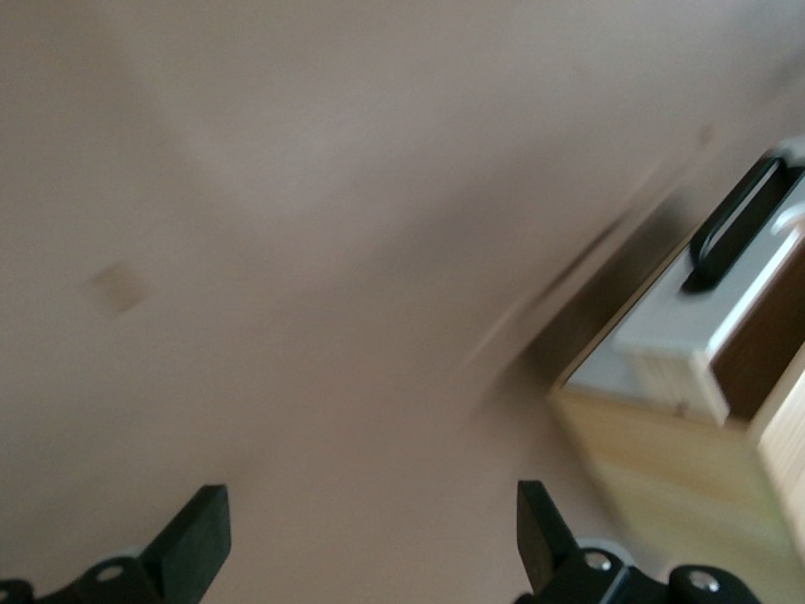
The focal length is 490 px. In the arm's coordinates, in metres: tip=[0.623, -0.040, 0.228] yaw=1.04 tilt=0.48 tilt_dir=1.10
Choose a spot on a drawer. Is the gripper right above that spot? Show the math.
Drawer: at (705, 340)
Going straight down, the gripper lands at: (251, 374)
Error right in the image ≈ 0.284 m
Error up in the image ≈ 0.023 m
Image right, in the arm's axes = (cos(yaw), sin(yaw)) = (cos(1.04), sin(1.04)) = (0.506, 0.862)
Image up, in the arm's axes = (-sin(yaw), cos(yaw)) = (-0.862, 0.506)
Move = error right × image right + error up × image up = 0.284 × (0.506, 0.862) + 0.023 × (-0.862, 0.506) = (0.124, 0.256) m
New position = tip + move = (0.623, -0.040) + (0.124, 0.256) = (0.747, 0.216) m
Length of the move = √(0.124² + 0.256²) = 0.284 m
Lined up (within 0.02 m)? 0.284 ≥ 0.02, so no
